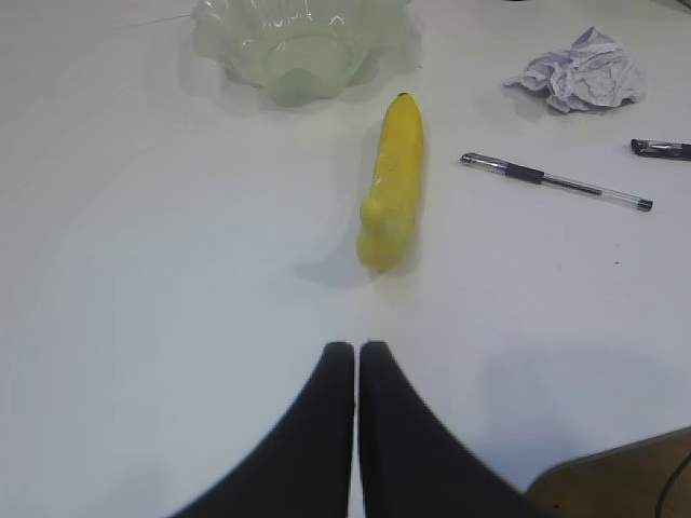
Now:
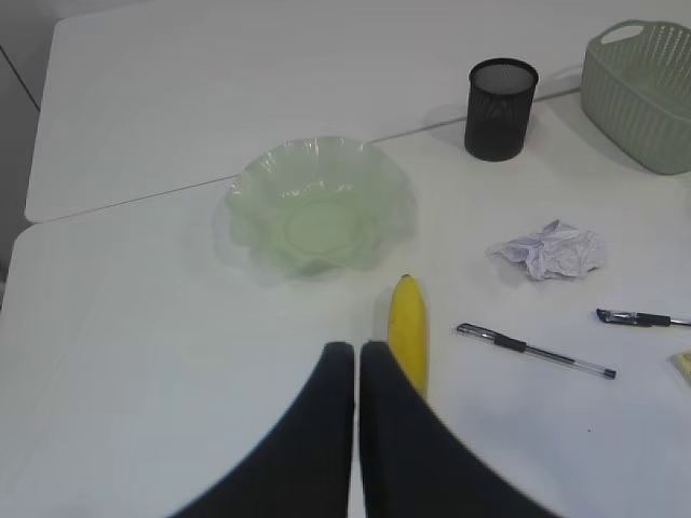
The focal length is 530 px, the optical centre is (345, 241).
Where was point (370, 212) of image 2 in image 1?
[366, 43]
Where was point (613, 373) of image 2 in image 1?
[650, 204]
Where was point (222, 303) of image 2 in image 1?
[185, 132]
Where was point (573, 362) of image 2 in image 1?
[601, 192]
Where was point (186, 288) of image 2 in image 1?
[144, 116]
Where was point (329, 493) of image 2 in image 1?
on the gripper
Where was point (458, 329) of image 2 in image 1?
[462, 159]
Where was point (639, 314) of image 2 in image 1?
[683, 145]
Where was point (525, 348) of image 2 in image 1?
[542, 179]
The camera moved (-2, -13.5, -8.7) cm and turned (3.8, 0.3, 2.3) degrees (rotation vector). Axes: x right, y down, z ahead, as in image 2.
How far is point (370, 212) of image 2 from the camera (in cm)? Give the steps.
Same point in image 1: (366, 43)
Lens distortion: small
Corrected for the turn = (366, 43) rotated by (-3.8, -0.3, -2.3) degrees = (356, 82)
Parallax in y = 82 - 212 = -130 px
Pixels from centre = 82 - 241 = -159 px
Depth = (focal length · move down - pixels from centre · move ahead) / parallax = (530 · (-13.5) - (-159) · (-8.7)) / (-130) = (-7155 - 1383.3) / (-130) = -8538.3 / (-130) = 65.7 cm
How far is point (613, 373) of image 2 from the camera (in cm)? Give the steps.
Same point in image 1: (650, 204)
Lens distortion: small
Corrected for the turn = (650, 204) rotated by (-3.8, -0.3, -2.3) degrees = (644, 227)
Parallax in y = 227 - 373 = -146 px
Pixels from centre = 227 - 241 = -14 px
Depth = (focal length · move down - pixels from centre · move ahead) / parallax = (530 · (-13.5) - (-14) · (-8.7)) / (-146) = (-7155 - 121.8) / (-146) = -7276.8 / (-146) = 49.8 cm
